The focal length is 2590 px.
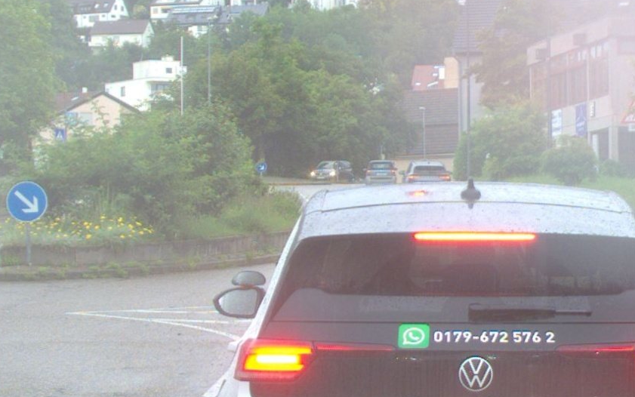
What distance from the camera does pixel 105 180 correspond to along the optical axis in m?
40.9

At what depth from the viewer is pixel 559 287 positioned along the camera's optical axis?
27.2 ft

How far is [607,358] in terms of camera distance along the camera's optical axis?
8356 mm

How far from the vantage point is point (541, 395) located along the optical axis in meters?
8.30

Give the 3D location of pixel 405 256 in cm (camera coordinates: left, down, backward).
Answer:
(-29, 19, -849)

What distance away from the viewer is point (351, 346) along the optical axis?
8.37 metres

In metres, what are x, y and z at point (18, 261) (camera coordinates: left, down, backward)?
(4.65, 0.98, -40.64)

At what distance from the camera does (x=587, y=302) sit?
8338 millimetres

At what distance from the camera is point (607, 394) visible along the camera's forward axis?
27.2ft

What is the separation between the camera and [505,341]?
27.5 feet

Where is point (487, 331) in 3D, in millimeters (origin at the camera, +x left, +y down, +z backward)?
(-545, 427, -8311)

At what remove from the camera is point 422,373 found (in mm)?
8332
